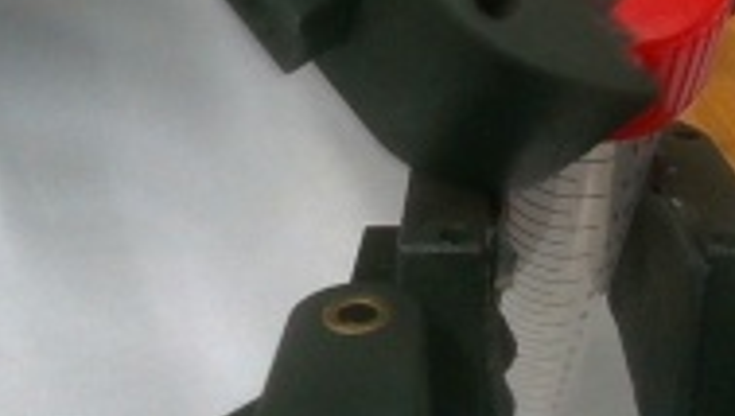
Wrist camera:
Next: depth of the spot at pixel (x=530, y=239) minus depth of the spot at pixel (x=340, y=371). Roughly is fine. Answer: How much farther the spot at pixel (x=530, y=239) is than the spot at pixel (x=340, y=371) from the camera: 2 centimeters.
What depth does the camera see the spot at pixel (x=348, y=340) at? Roughly is fine. Answer: The distance between the lens and the spot at pixel (x=348, y=340) is 7 centimeters.
Who is nearer to the camera, the spot at pixel (x=612, y=382) or the spot at pixel (x=519, y=254)? Answer: Between the spot at pixel (x=612, y=382) and the spot at pixel (x=519, y=254), the lens is nearest to the spot at pixel (x=519, y=254).
The spot at pixel (x=655, y=176) is how far from the camera? Roughly is fine. Answer: The spot at pixel (x=655, y=176) appears at a camera distance of 9 centimeters.
distance camera the spot at pixel (x=635, y=200)
Roughly is fine. Answer: Seen from the camera, the spot at pixel (x=635, y=200) lies at a depth of 8 centimeters.
distance the spot at pixel (x=635, y=200) and the spot at pixel (x=530, y=239)
Roughly is fine. Answer: The straight-line distance between the spot at pixel (x=635, y=200) and the spot at pixel (x=530, y=239) is 1 centimeter.
how far is the spot at pixel (x=519, y=254) from the spot at pixel (x=612, y=382) in real life
Roughly is fine. Answer: Between the spot at pixel (x=612, y=382) and the spot at pixel (x=519, y=254), the distance is 13 centimeters.
